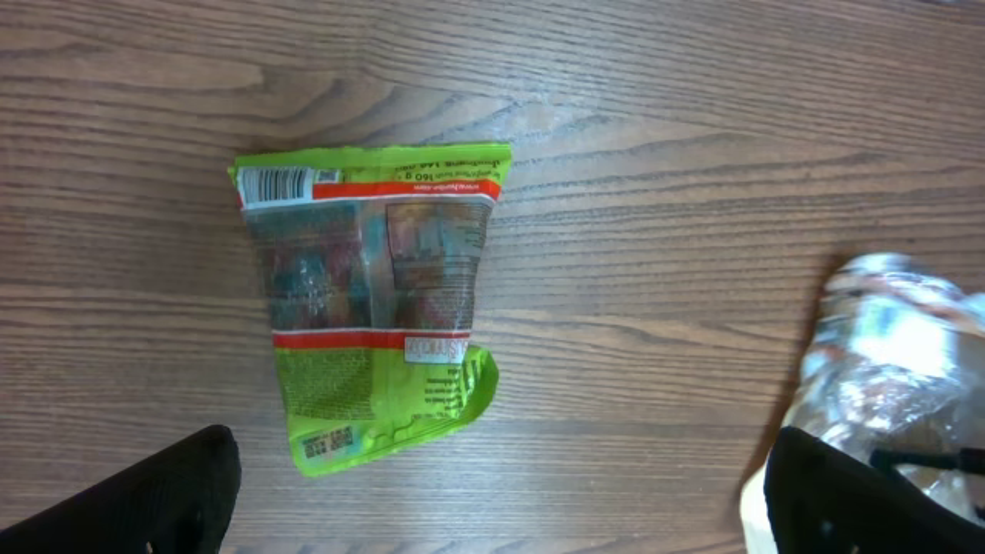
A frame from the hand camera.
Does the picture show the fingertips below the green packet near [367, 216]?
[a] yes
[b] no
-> [a] yes
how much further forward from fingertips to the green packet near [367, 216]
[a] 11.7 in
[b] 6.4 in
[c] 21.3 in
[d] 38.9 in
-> [b] 6.4 in
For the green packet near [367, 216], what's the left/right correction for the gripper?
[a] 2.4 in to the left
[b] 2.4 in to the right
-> [a] 2.4 in to the left
